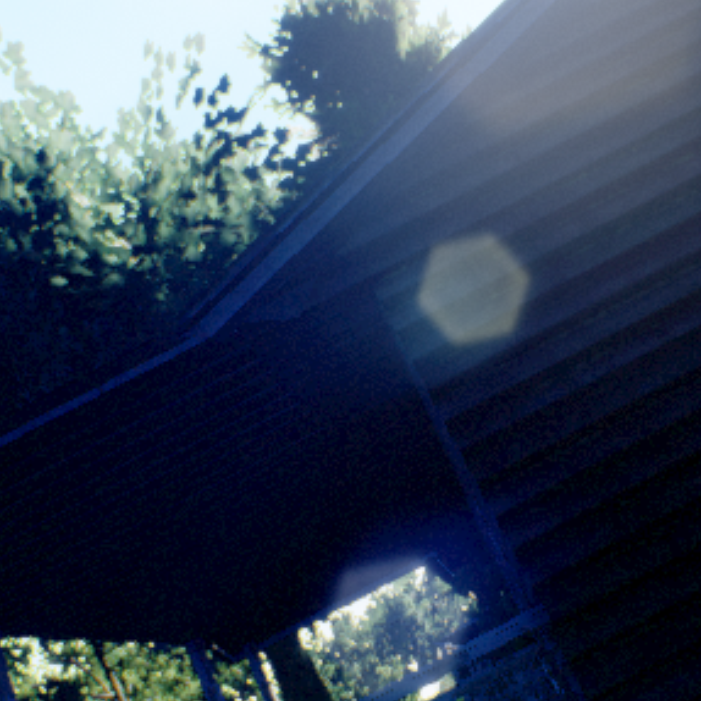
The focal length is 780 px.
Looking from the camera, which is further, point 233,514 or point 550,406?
point 233,514

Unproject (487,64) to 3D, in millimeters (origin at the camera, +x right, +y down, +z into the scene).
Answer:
(914, -1835, 5240)

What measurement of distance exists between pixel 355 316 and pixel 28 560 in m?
3.69

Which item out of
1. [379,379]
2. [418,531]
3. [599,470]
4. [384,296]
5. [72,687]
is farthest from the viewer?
[72,687]

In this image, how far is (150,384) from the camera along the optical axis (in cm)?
511

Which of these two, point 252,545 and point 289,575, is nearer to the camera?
point 252,545

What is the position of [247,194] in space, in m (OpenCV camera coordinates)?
(-2.88, -4.48, 24.15)

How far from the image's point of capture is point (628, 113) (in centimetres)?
547

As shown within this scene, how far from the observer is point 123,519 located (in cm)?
708

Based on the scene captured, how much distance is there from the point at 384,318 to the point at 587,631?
275 centimetres

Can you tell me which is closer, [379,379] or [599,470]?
[599,470]

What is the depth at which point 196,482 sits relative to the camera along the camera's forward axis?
7.08 meters

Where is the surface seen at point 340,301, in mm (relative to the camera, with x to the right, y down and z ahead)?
(-44, -317, 5501)

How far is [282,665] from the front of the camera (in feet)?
97.2

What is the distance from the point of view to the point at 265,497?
816cm

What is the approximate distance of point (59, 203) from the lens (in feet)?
91.0

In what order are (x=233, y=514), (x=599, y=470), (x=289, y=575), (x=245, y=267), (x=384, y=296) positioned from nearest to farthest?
(x=599, y=470) → (x=245, y=267) → (x=384, y=296) → (x=233, y=514) → (x=289, y=575)

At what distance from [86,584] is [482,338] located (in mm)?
5257

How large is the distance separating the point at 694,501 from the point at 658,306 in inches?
50.6

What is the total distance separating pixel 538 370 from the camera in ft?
16.2

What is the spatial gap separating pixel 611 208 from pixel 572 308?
777 mm

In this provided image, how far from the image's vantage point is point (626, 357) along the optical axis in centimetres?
482

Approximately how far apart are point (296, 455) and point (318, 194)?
10.6 feet
